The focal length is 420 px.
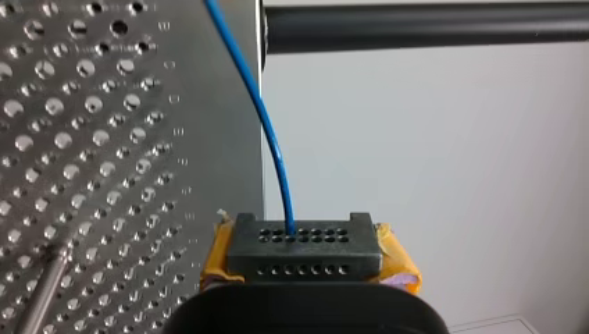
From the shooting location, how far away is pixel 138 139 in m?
0.245

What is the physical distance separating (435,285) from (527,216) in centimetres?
34.7

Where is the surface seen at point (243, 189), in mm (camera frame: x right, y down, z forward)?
(-35, 7, 276)

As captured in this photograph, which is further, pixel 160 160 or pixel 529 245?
pixel 529 245

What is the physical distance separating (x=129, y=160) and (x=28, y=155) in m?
0.053

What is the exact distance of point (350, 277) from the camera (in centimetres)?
10.9

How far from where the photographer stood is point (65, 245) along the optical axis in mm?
266

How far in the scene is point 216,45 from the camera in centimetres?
23.1

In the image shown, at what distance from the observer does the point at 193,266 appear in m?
0.294

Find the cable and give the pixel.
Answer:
(274, 152)

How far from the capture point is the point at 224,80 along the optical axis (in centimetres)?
24.1

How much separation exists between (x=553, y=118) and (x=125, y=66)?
3.947ft

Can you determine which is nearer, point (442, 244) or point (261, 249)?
point (261, 249)

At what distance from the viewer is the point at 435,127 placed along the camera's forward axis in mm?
1050

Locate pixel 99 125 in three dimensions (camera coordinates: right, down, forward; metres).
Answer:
(-0.111, -0.030, 0.237)

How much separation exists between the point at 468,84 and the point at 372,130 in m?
0.257

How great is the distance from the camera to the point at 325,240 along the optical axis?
11.5cm

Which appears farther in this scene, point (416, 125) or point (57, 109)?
point (416, 125)
